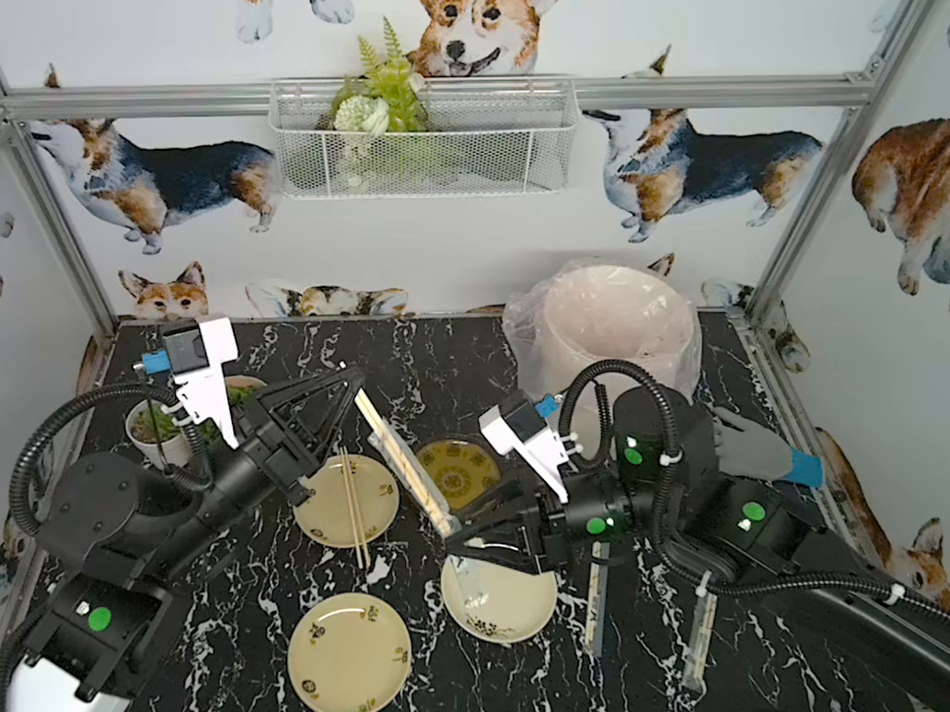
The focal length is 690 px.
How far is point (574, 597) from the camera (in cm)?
91.1
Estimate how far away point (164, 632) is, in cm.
46.9
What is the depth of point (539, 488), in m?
0.572
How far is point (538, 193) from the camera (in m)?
0.936
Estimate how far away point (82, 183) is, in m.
1.063
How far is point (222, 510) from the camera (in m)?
0.491
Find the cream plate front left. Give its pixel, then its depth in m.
(347, 649), 0.857 m
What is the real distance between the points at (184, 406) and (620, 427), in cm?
32.2
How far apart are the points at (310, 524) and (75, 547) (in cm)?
57.3
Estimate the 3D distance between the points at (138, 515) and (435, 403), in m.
0.738
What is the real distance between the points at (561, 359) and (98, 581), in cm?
61.3
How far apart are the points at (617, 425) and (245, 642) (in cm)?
58.7
